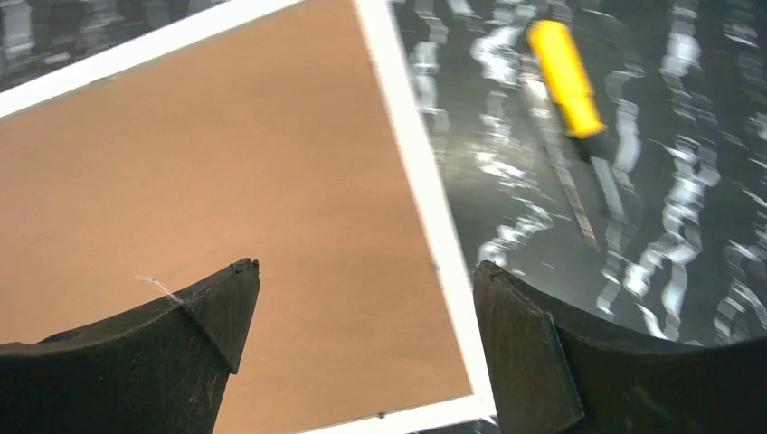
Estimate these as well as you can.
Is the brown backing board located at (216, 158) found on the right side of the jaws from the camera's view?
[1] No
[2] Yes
1
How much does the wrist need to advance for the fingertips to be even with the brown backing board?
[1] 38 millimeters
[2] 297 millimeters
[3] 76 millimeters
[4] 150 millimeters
4
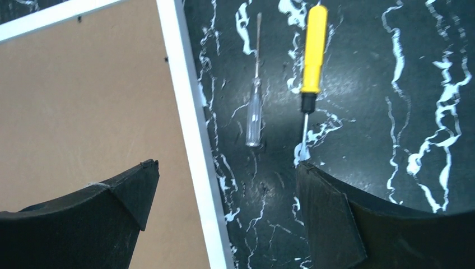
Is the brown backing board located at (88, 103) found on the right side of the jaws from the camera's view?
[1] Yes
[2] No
2
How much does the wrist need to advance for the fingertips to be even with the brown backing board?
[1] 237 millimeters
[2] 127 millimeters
2
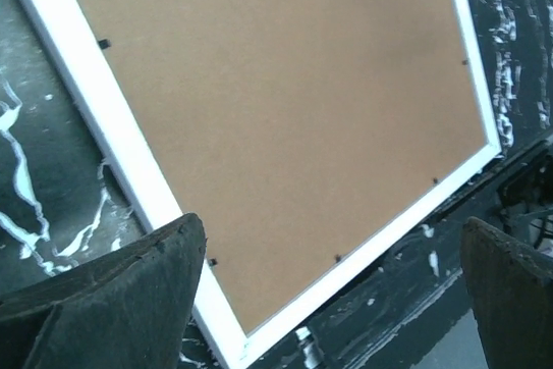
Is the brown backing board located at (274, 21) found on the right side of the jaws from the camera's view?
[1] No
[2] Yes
1
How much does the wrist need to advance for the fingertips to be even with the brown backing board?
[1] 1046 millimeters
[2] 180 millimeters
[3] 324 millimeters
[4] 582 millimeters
2
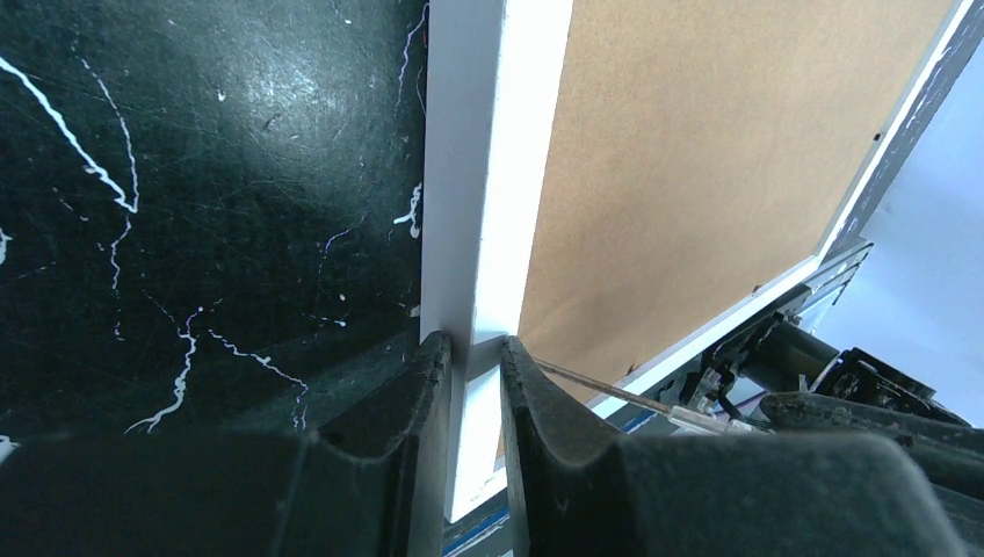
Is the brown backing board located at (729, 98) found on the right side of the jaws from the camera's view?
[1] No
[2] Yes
2
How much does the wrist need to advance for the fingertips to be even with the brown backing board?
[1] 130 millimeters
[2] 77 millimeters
2
